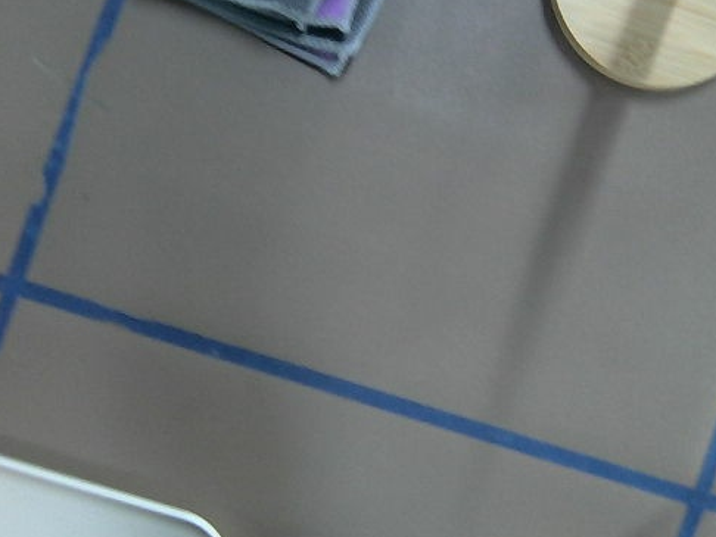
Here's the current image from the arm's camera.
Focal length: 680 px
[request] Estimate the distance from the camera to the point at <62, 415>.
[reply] 37.2 centimeters
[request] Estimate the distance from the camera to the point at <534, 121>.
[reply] 38.1 centimeters
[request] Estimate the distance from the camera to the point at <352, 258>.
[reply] 37.8 centimeters
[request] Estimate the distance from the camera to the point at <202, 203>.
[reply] 37.3 centimeters
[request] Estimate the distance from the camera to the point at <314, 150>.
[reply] 37.6 centimeters
